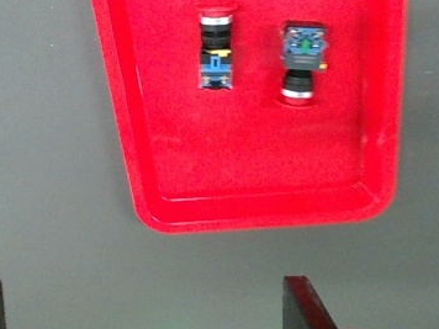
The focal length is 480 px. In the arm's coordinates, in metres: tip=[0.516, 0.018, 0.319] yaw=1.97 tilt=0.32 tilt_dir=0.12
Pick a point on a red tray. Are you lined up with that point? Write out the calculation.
Red tray: pixel (147, 74)
Going straight down, the gripper lands at: (193, 61)
Offset right in the image: about -0.046 m
Offset up in the image: about -0.012 m
Image right, in the arm's axes = (cos(yaw), sin(yaw)) = (cos(1.97), sin(1.97)) = (-0.389, 0.921)
Image up, in the arm's axes = (-sin(yaw), cos(yaw)) = (-0.921, -0.389)
Move = offset right * image right + offset up * image up = -0.046 * (-0.389, 0.921) + (-0.012) * (-0.921, -0.389) = (0.029, -0.038) m
Goal = tip + move = (0.516, 0.018) + (0.029, -0.038) = (0.545, -0.020) m
Distance to move = sqrt(0.029^2 + (-0.038)^2) = 0.048 m
Lined up (within 0.02 m)? 0.048 >= 0.02, so no
